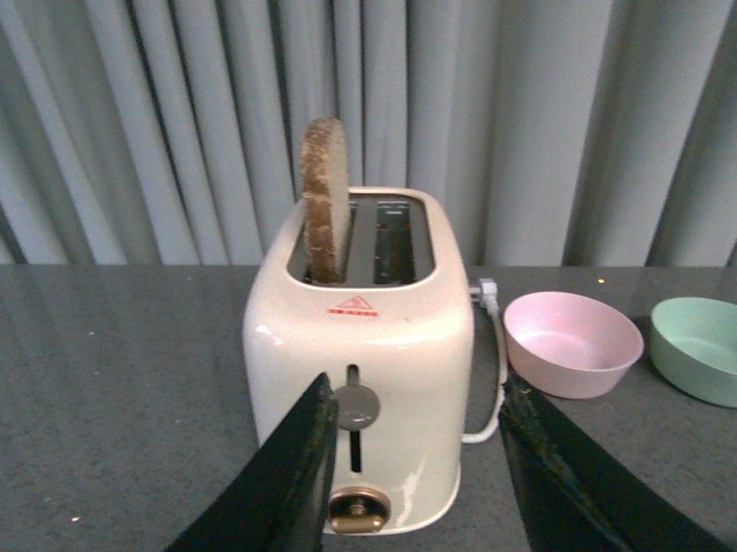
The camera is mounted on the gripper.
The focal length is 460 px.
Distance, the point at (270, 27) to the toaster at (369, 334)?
approximately 38.8 cm
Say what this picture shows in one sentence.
A gripper's view of a light-coloured toaster holding a slice of bread, with a pink bowl and a green bowl beside it in front of grey curtains.
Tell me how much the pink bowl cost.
Can't tell from the photo.
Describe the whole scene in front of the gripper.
A cream toaster with a slice of bread sticking out of one slot stands on a dark grey speckled surface. To its right are a pink bowl and a green bowl, and grey curtains hang behind everything. Two dark gripper fingers reach in from the bottom edge.
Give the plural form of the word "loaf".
The plural of "loaf" is "loaves".
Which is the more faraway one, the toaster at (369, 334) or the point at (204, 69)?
the point at (204, 69)
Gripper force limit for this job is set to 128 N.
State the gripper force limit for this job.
128 N
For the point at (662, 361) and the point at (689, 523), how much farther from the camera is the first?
approximately 34.5 cm
